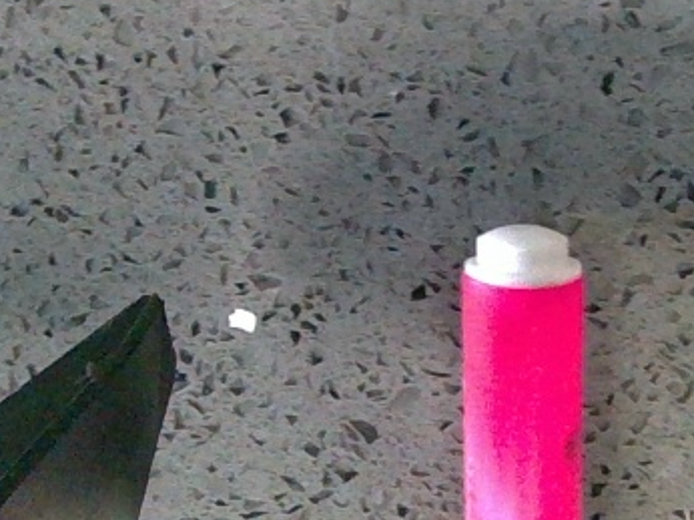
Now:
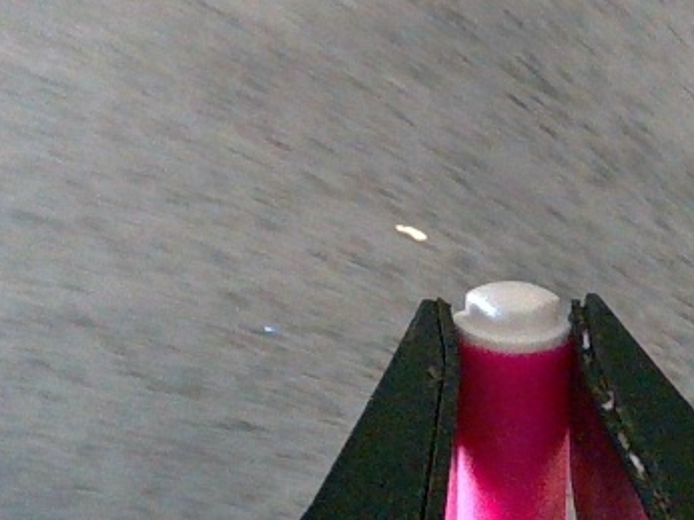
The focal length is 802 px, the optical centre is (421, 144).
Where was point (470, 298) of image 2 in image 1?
on the gripper
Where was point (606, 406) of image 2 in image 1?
on the gripper
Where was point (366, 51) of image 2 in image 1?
out of view
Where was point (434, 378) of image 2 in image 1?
on the gripper
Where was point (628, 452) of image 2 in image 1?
on the gripper
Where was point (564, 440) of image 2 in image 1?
on the gripper
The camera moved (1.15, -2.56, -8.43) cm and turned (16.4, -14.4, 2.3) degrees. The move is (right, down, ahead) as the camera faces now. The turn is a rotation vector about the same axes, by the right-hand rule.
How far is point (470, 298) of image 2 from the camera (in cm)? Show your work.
In image 1: it moves with the camera, so can't triangulate
Estimated depth: about 9.8 cm
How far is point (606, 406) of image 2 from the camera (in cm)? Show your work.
In image 1: it moves with the camera, so can't triangulate
Estimated depth: about 7.6 cm
